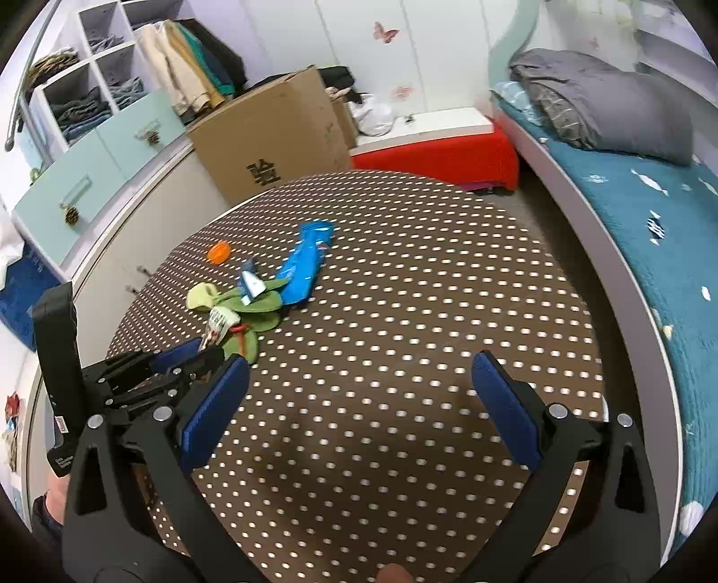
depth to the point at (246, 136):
30 inches.
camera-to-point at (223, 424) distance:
3 inches.
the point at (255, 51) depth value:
39 inches.
